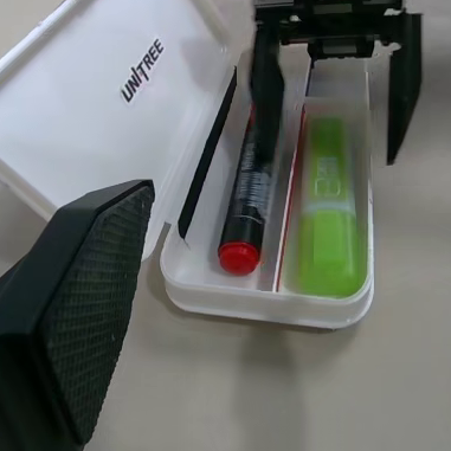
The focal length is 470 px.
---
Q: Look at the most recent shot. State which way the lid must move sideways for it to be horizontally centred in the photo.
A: right
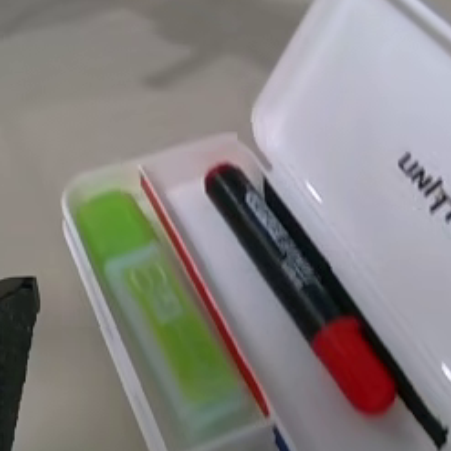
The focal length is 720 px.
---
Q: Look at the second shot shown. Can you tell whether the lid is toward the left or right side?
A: right
